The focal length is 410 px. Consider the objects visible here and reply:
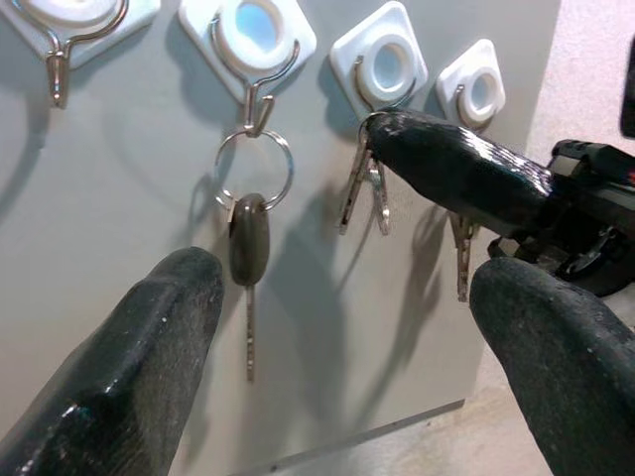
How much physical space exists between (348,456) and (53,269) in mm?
190

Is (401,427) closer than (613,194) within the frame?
No

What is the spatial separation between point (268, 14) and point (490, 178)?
3.93 inches

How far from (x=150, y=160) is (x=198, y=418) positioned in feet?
0.373

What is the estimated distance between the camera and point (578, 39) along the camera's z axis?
0.256 m

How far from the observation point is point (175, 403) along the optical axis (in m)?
0.070

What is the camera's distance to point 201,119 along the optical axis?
0.484 ft

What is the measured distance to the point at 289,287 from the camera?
18.4 centimetres

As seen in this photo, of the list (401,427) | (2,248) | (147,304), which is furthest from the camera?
(401,427)

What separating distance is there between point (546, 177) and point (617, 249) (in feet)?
0.113

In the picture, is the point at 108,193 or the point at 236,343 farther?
the point at 236,343

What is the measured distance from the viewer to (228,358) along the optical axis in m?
0.176

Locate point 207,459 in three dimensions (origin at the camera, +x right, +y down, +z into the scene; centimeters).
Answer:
(-5.2, 10.3, 18.4)

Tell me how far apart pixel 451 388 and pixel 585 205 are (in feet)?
0.575

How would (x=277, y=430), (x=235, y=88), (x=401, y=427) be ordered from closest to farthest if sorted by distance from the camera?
1. (x=235, y=88)
2. (x=277, y=430)
3. (x=401, y=427)

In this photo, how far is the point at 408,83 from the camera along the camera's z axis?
181mm

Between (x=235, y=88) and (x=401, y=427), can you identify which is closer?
(x=235, y=88)

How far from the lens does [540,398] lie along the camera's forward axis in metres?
0.075

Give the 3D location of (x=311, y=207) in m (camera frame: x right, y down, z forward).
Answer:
(-0.004, -0.013, 0.179)

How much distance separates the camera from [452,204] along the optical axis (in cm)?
15.3

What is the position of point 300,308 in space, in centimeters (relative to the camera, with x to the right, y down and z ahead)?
(-0.9, 3.4, 19.0)

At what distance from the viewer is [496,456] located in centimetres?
33.4

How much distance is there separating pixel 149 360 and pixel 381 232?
156mm
